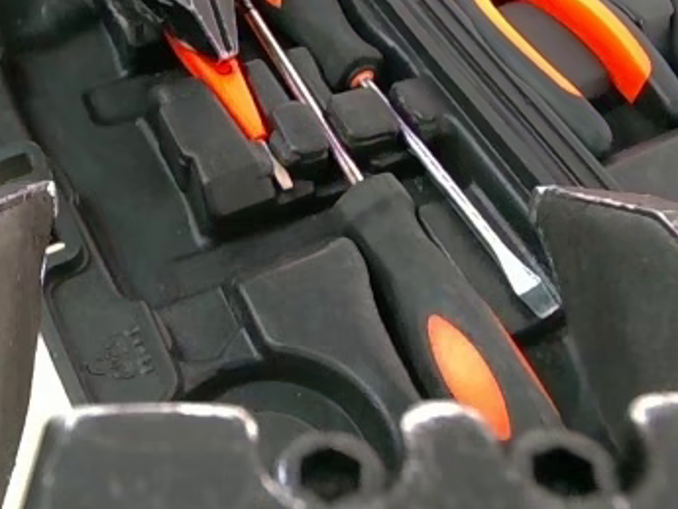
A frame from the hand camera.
which farther the spot at pixel (16, 287) vs the spot at pixel (344, 199) = spot at pixel (344, 199)
the orange screwdriver at (225, 93) depth value (millimeters) = 236
range to the spot at pixel (307, 323) (millimeters) = 198
3D distance between the orange screwdriver at (225, 93) and the spot at pixel (509, 313) (millimeters) = 104
the spot at pixel (421, 344) to the spot at pixel (126, 14) straight line (millimeters) = 144
